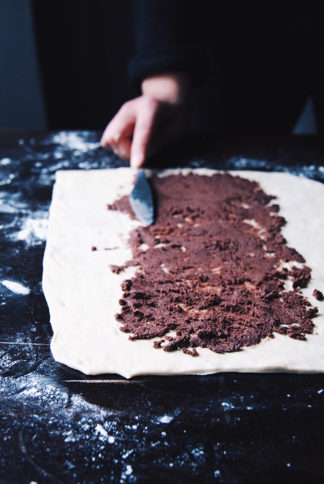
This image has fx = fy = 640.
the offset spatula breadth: 0.035 metres
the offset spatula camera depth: 0.978 metres
